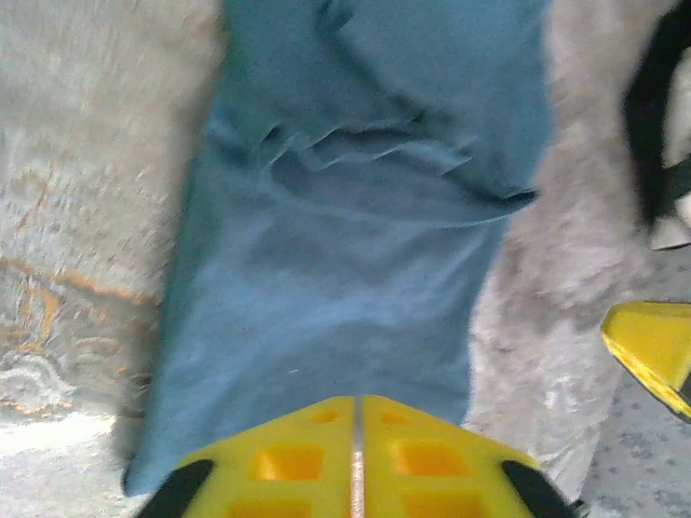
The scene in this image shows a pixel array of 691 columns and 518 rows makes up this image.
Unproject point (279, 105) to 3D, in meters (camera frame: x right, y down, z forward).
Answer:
(-0.031, -0.066, 0.180)

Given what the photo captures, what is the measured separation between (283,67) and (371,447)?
0.163 meters

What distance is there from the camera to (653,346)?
0.199 m

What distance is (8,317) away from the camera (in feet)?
0.496

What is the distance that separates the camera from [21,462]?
16.5cm

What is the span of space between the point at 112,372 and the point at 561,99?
364 mm

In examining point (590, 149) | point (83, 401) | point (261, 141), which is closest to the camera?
point (261, 141)

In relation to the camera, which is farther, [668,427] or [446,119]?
[668,427]

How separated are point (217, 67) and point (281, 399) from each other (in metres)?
0.159

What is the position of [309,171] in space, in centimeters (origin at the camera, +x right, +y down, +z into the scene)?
(-1.7, -3.7, 17.7)

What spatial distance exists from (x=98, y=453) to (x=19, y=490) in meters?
0.028

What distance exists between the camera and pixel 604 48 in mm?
362

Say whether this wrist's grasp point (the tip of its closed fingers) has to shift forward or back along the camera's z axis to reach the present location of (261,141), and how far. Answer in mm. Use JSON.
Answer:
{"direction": "forward", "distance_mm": 59}

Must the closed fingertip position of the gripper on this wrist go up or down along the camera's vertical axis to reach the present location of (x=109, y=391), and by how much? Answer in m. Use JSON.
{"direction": "down", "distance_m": 0.021}

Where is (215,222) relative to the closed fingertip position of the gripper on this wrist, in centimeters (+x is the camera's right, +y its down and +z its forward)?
(-5.5, -5.0, 7.6)

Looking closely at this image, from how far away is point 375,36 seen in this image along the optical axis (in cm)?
19.8

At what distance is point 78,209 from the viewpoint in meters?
0.156

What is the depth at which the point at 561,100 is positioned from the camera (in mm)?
342

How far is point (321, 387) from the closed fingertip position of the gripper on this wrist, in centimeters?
14.7

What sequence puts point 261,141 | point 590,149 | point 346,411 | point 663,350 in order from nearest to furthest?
point 346,411
point 261,141
point 663,350
point 590,149

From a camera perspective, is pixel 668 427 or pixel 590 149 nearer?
pixel 590 149

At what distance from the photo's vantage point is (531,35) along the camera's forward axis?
26.4cm

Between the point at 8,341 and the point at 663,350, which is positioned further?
the point at 663,350

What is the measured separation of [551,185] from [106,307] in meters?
0.345

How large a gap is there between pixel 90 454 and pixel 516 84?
12.01 inches

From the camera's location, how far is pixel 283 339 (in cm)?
20.8

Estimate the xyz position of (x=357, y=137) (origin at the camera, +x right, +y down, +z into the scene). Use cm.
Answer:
(0.3, -5.1, 17.8)
